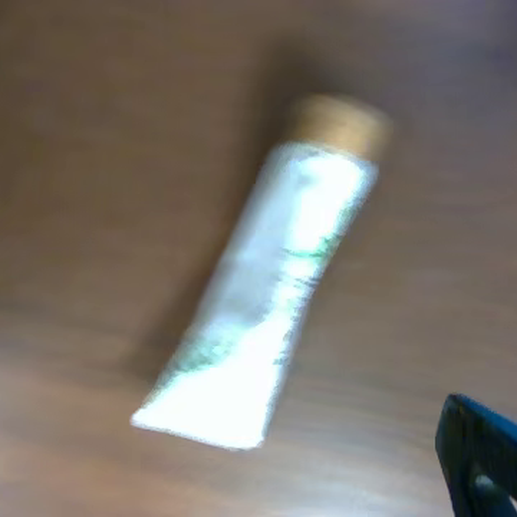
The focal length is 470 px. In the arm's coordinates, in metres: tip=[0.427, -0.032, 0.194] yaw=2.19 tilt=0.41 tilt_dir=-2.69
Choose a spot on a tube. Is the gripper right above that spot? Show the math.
Tube: at (207, 404)
Spot straight below the gripper: (185, 296)
Gap right in the picture ≈ 0.013 m
Gap up in the picture ≈ -0.060 m
Picture right, in the arm's axes = (cos(yaw), sin(yaw)) = (cos(2.19), sin(2.19)) = (-0.580, 0.814)
Picture up, in the arm's axes = (-sin(yaw), cos(yaw)) = (-0.814, -0.580)
Move = gap right * picture right + gap up * picture up = 0.013 * (-0.580, 0.814) + (-0.060) * (-0.814, -0.580) = (0.041, 0.045) m
New position = tip + move = (0.427, -0.032) + (0.041, 0.045) = (0.468, 0.013) m
Distance to move = sqrt(0.041^2 + 0.045^2) = 0.061 m
Lined up (within 0.02 m)? 0.061 >= 0.02, so no
